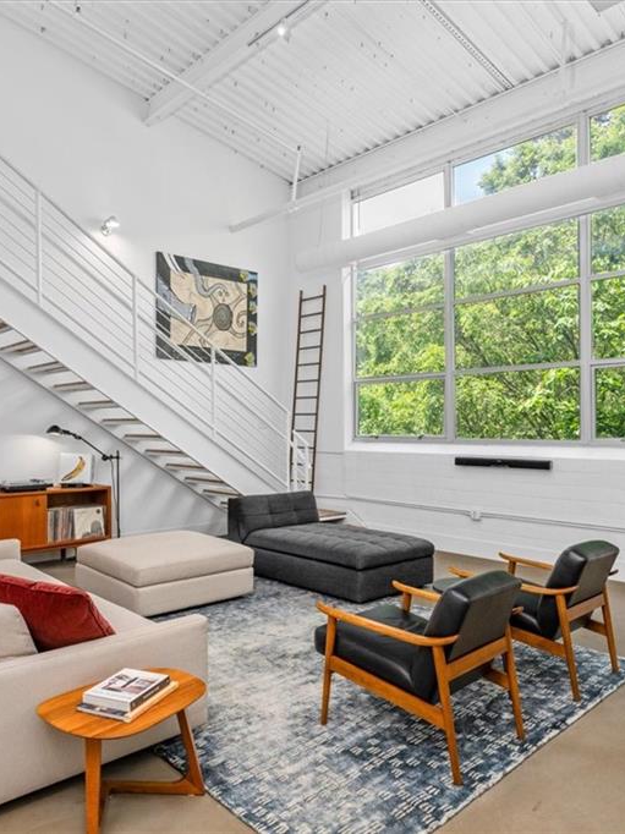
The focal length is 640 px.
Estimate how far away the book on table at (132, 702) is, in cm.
227.1
